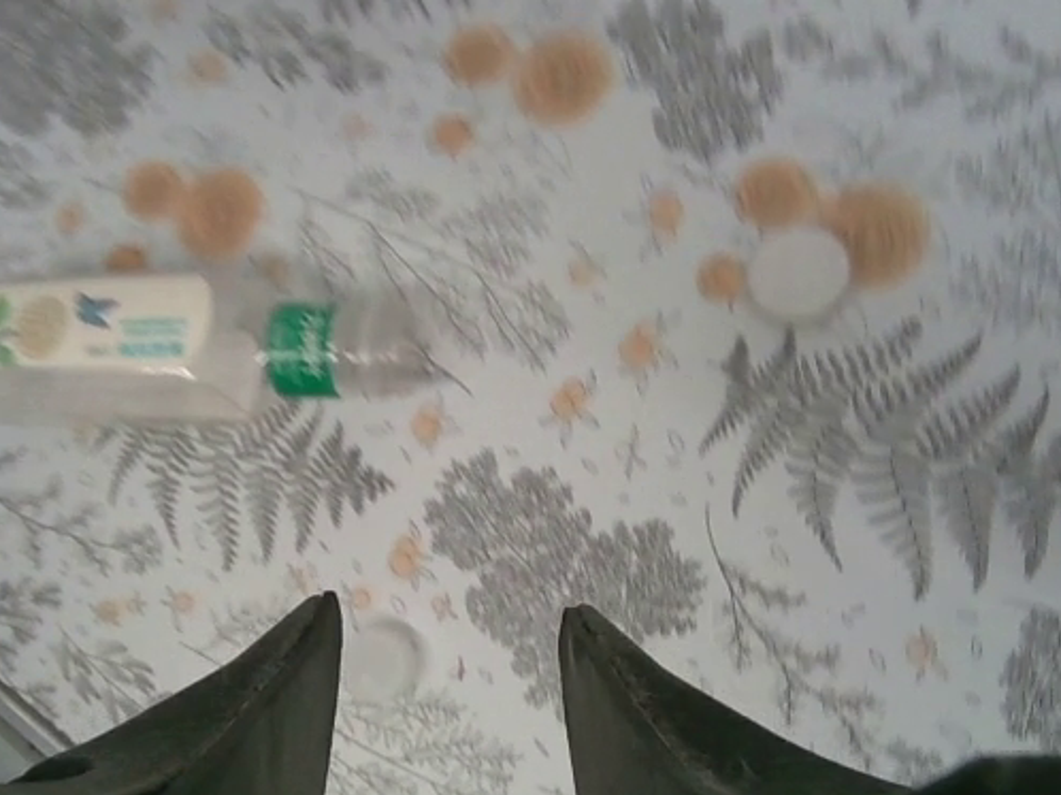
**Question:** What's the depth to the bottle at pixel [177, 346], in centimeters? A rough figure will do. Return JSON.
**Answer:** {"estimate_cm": 34}

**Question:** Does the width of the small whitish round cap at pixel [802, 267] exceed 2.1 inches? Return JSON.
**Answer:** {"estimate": false}

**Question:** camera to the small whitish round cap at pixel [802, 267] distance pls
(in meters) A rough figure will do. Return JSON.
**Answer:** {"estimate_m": 0.33}

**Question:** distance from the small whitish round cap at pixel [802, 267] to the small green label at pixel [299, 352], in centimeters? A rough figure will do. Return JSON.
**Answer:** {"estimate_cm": 20}

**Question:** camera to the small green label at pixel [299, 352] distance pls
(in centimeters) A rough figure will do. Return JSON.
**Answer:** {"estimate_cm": 34}

